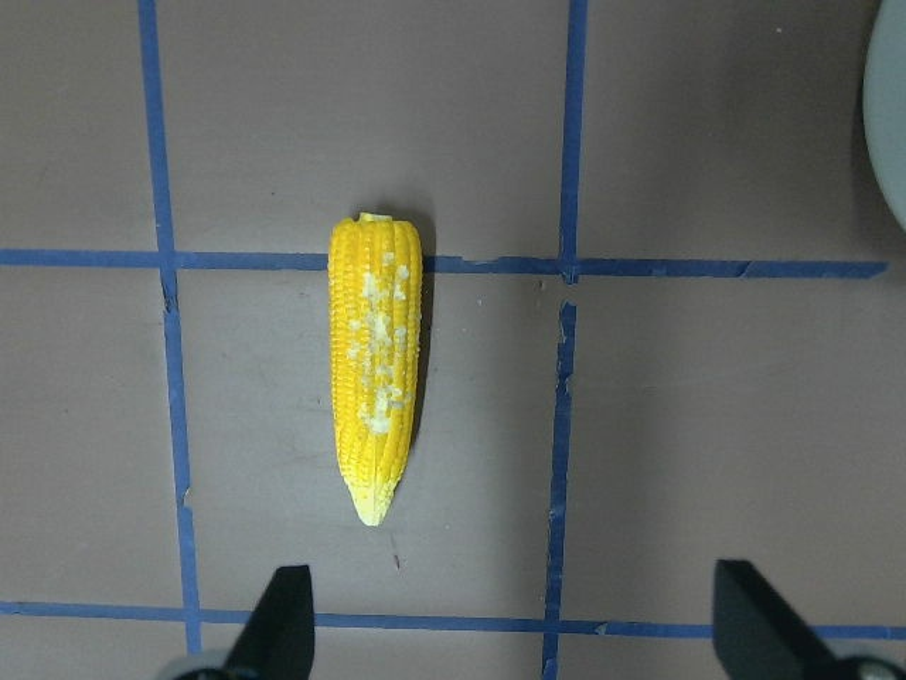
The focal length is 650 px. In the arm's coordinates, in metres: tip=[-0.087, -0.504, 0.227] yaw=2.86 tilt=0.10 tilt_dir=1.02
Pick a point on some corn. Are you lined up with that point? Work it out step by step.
Corn: pixel (375, 251)
Where the gripper would land: (488, 356)
Error right in the picture ≈ -0.061 m
Error up in the picture ≈ 0.067 m
Picture right, in the arm's axes = (cos(yaw), sin(yaw)) = (cos(2.86), sin(2.86)) = (-0.961, 0.278)
Picture up, in the arm's axes = (-sin(yaw), cos(yaw)) = (-0.278, -0.961)
Move = error right × picture right + error up × picture up = -0.061 × (-0.961, 0.278) + 0.067 × (-0.278, -0.961) = (0.040, -0.081) m
Goal = tip + move = (-0.087, -0.504) + (0.040, -0.081) = (-0.047, -0.585) m
Length of the move = √(0.040² + (-0.081)²) = 0.090 m
Lined up (within 0.02 m)? 0.090 ≥ 0.02, so no
